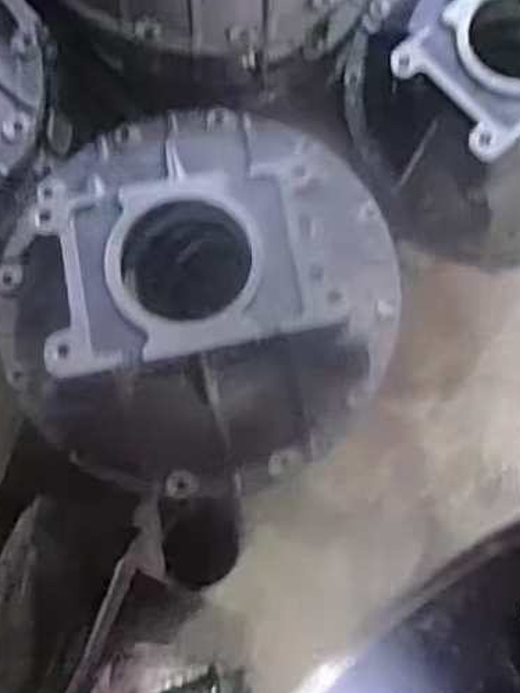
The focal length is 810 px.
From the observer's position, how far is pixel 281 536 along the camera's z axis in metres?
1.162

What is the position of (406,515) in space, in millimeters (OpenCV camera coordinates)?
(214, 241, 1149)

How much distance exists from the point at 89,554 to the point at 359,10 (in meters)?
0.778

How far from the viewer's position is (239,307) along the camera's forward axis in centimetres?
72.1

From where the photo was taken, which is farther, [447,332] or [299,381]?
[447,332]

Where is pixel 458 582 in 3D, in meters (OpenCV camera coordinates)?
(0.171, 0.201, 0.683)

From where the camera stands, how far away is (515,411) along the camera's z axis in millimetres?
1175

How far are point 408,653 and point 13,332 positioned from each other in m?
0.473

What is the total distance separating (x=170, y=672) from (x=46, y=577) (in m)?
0.213

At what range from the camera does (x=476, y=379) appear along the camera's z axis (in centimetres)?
117.7

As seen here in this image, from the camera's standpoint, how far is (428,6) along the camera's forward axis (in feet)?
2.784

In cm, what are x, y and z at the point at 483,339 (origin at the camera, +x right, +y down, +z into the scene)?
(33.8, -1.0, 118.1)

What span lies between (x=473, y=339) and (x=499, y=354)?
1.98 inches

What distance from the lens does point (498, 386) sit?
1181mm

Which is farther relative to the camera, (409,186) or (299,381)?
(409,186)

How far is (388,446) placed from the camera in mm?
1142

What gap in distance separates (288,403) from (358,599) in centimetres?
52.2

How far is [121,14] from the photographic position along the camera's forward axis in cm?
84.0

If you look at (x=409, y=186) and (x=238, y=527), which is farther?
(x=238, y=527)

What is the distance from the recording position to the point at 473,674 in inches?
25.58

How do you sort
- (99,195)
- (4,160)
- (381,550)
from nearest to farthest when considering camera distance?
(99,195)
(4,160)
(381,550)

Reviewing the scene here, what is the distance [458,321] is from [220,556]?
1.554 feet

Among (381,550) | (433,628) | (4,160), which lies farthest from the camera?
(381,550)
